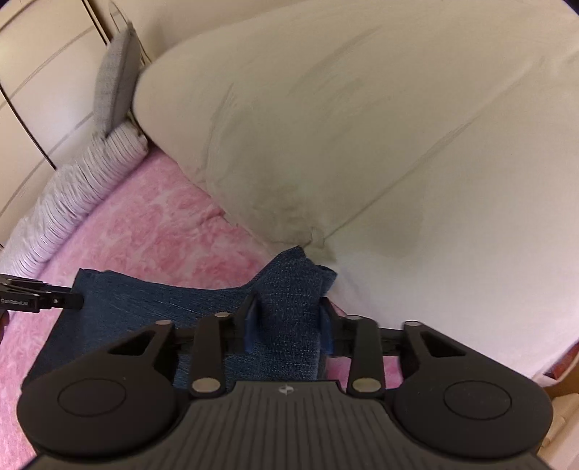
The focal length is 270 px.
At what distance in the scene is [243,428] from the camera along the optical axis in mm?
45

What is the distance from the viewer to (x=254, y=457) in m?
0.037

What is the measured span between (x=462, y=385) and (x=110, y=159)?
0.894m

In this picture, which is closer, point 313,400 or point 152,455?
point 152,455

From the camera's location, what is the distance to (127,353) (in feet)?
0.233

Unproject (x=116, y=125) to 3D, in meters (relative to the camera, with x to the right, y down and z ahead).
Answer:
(-0.548, -0.389, 0.659)

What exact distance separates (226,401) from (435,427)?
0.150 ft

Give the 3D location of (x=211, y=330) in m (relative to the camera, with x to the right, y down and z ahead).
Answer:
(-0.027, 0.028, 0.087)

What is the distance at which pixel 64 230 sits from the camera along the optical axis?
2.136 feet

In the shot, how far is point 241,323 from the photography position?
0.103m

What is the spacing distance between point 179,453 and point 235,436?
0.012 meters

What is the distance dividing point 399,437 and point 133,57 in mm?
945

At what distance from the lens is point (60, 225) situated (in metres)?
0.633

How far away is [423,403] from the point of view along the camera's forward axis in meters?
0.049

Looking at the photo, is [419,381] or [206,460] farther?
[419,381]

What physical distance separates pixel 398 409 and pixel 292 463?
0.026m

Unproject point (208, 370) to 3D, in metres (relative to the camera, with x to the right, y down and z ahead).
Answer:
(-0.022, 0.032, 0.064)

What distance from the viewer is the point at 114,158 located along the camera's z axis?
0.660m

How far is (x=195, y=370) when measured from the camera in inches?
2.50
